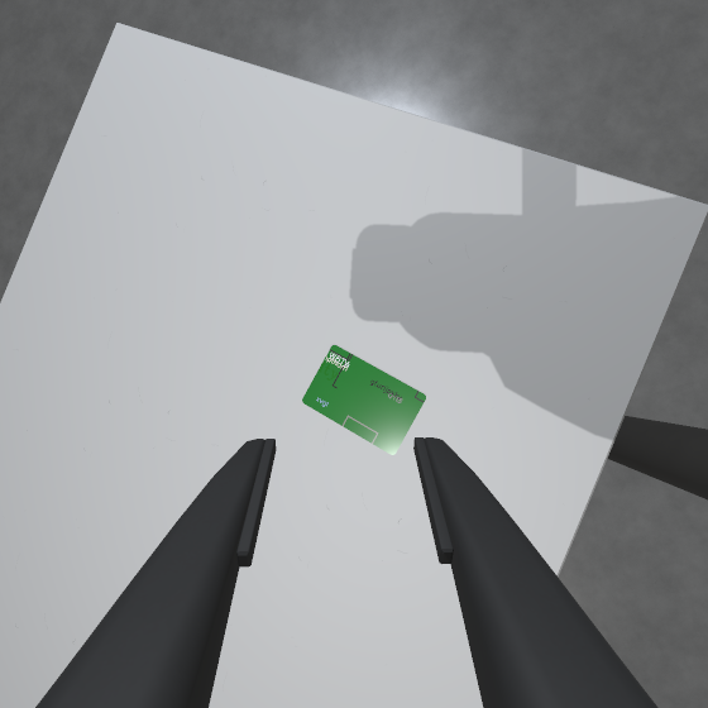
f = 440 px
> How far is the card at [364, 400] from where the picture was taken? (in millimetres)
346
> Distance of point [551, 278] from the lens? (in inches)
13.0
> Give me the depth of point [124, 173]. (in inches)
15.4
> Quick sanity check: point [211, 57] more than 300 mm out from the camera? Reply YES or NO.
YES
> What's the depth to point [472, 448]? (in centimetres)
33.2
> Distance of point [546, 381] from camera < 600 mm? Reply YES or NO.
YES
